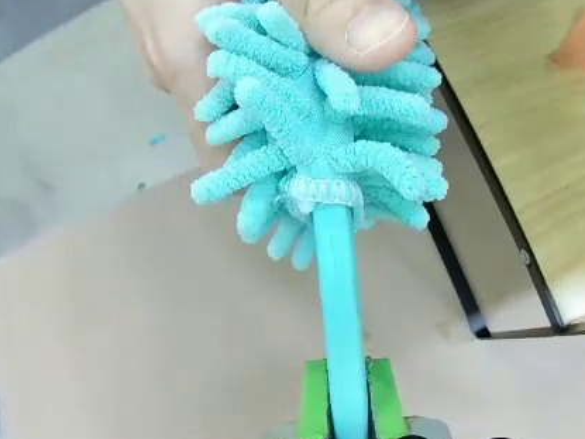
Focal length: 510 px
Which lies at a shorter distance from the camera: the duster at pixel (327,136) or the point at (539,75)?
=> duster at pixel (327,136)
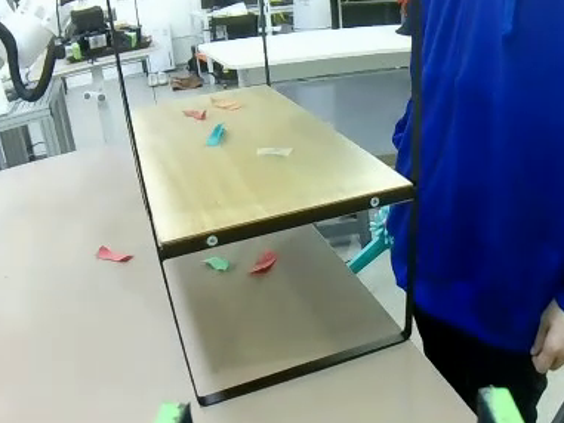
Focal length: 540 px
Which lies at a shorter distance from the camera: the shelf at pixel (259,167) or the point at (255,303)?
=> shelf at pixel (259,167)
